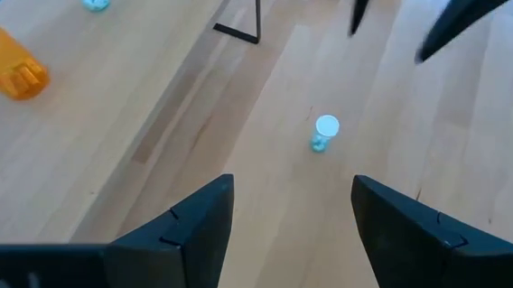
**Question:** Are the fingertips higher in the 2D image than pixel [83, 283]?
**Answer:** yes

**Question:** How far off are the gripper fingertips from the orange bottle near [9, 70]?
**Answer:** 25.3 centimetres

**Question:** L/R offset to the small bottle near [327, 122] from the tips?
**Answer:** right: 5.8 centimetres

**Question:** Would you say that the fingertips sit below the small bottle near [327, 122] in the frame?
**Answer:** yes

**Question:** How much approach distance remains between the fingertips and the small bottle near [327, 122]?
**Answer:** 22.4 centimetres

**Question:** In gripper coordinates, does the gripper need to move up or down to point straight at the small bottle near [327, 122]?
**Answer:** down

